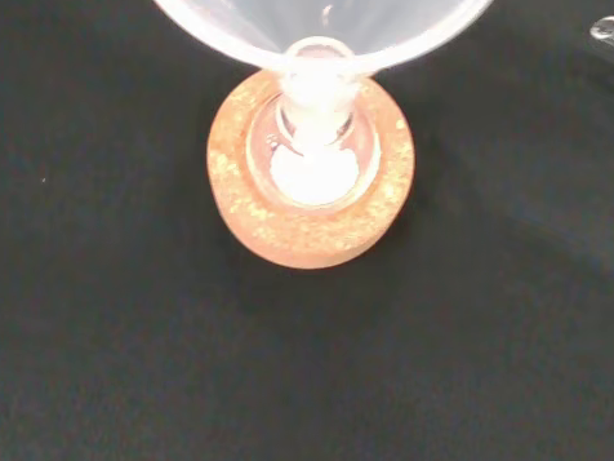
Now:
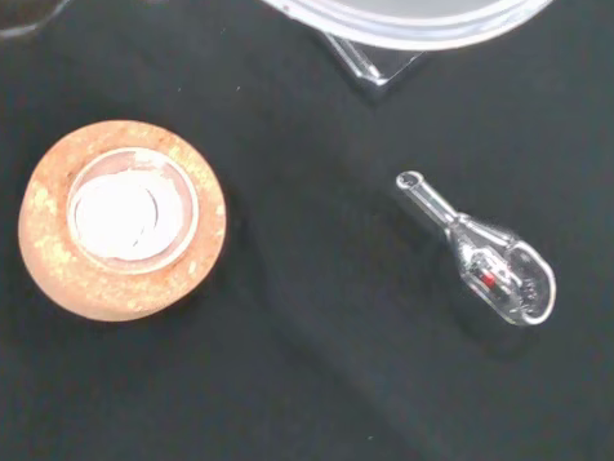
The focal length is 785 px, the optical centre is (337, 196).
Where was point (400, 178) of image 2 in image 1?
[595, 29]
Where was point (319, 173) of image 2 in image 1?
[499, 54]
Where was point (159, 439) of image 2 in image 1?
[411, 372]
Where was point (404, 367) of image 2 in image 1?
out of view
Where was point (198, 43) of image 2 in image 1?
out of view
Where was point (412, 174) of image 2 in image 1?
[608, 21]
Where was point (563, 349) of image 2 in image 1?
out of view
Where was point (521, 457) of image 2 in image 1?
out of view
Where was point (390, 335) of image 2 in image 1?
out of view
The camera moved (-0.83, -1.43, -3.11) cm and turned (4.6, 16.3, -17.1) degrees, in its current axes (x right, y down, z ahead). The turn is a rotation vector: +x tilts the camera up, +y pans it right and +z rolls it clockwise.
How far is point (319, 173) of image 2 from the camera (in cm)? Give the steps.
Same point in image 1: (499, 54)
Lens distortion: small
With the camera's turn undone = (499, 54) rotated by (-4.6, -16.3, 17.1) degrees = (300, 140)
Parallax in y = 140 - 173 = -33 px
Pixels from centre = 140 - 196 = -56 px
Depth = (focal length · move down - pixels from centre · move ahead) / parallax = (785 · (-1.43) - (-56) · (-3.11)) / (-33) = (-1122.55 - 174.16) / (-33) = -1296.71 / (-33) = 39.3 cm
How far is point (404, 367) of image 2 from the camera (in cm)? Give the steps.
Same point in image 1: out of view, so can't triangulate
Estimated depth ≈ 38.7 cm
